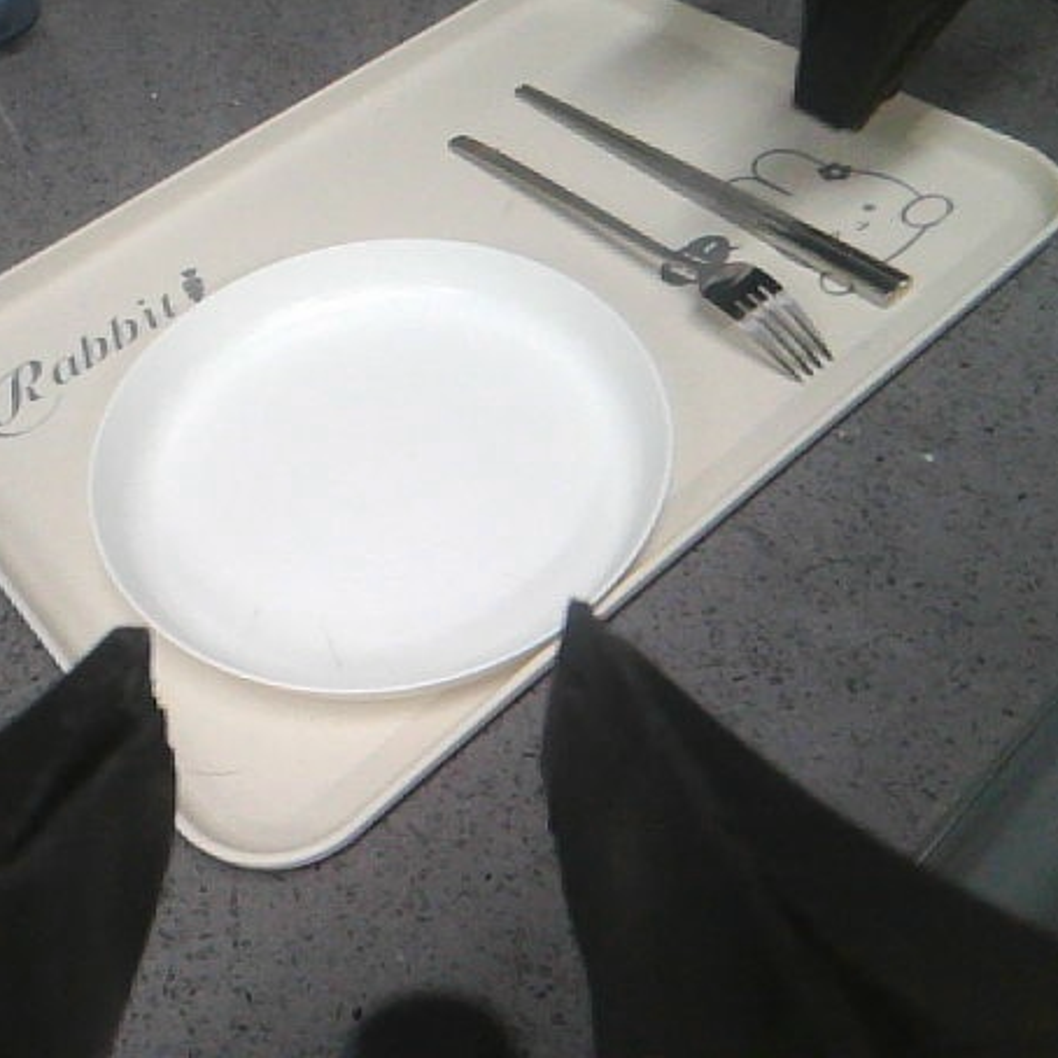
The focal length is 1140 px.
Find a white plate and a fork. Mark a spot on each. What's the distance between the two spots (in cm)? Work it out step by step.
White plate: at (390, 450), depth: about 37.7 cm
Fork: at (742, 290), depth: about 38.4 cm
Gap in the image plane: about 13.0 cm
Depth gap = 38.4 - 37.7 = 0.7 cm
Straight-line distance = sqrt(gap in the image plane^2 + depth gap^2) = sqrt(13.0^2 + 0.7^2) = 13.0 cm
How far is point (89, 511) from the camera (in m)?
0.381
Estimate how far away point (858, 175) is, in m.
0.436
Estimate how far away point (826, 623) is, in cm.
32.3
